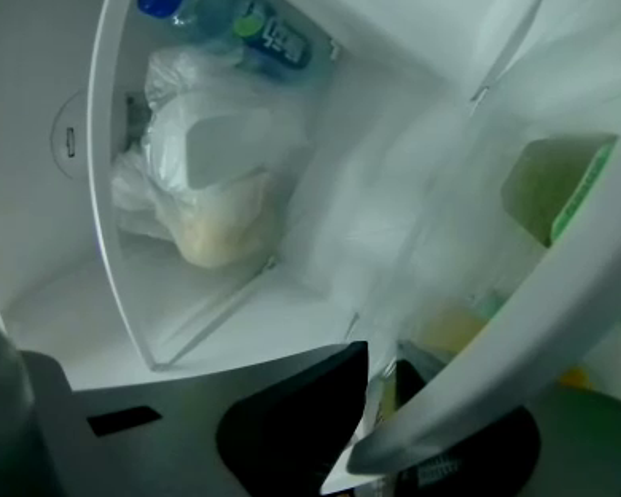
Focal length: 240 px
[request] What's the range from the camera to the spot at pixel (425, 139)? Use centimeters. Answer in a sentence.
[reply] The distance from the camera to the spot at pixel (425, 139) is 26.8 centimeters.
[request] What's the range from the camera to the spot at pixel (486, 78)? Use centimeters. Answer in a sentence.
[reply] The distance from the camera to the spot at pixel (486, 78) is 13.7 centimeters.
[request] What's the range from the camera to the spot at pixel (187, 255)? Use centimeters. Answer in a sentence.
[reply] The distance from the camera to the spot at pixel (187, 255) is 31.5 centimeters.
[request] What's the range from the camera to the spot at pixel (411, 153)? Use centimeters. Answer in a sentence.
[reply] The distance from the camera to the spot at pixel (411, 153) is 28.6 centimeters.
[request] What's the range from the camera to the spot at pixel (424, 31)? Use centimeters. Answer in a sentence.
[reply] The distance from the camera to the spot at pixel (424, 31) is 12.4 centimeters.
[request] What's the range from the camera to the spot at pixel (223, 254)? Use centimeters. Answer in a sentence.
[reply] The distance from the camera to the spot at pixel (223, 254) is 33.8 centimeters.
